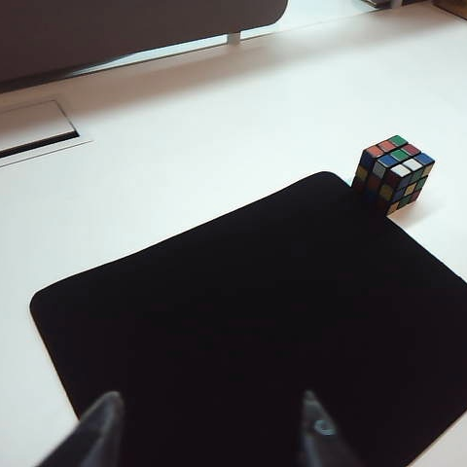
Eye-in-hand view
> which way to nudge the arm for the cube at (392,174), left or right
right
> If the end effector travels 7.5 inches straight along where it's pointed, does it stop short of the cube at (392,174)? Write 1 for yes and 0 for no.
1
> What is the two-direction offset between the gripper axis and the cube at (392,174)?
right by 6.1 inches, down by 3.7 inches
